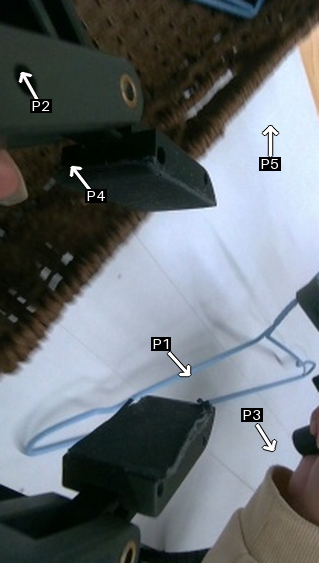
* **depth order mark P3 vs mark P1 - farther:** mark P3
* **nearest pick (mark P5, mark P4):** mark P4
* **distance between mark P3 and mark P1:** 22.3 centimetres
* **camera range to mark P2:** 5.3 centimetres
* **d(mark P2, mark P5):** 36.1 centimetres
